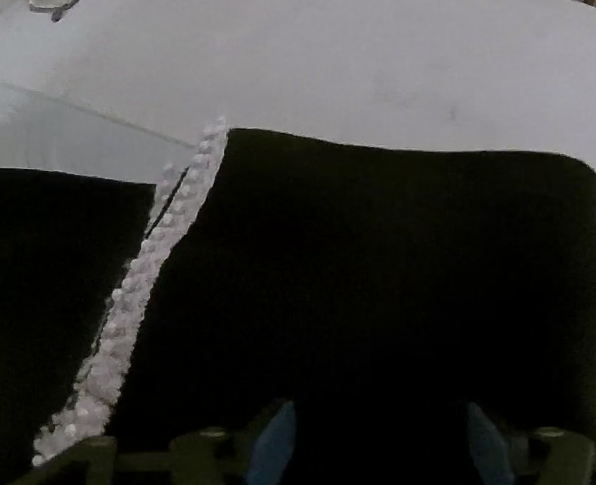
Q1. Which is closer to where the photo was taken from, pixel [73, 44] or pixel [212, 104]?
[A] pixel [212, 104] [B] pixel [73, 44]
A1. [A]

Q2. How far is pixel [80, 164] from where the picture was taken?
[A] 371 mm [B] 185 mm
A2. [A]

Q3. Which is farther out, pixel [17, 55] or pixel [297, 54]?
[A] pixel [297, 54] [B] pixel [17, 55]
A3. [B]

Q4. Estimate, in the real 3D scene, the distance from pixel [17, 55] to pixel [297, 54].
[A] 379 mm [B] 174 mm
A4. [A]

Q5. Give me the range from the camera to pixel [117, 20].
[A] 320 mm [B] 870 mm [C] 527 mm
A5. [C]

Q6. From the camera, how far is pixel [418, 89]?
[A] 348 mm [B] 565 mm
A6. [A]

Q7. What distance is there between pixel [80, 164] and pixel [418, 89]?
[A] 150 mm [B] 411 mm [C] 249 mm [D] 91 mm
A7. [C]

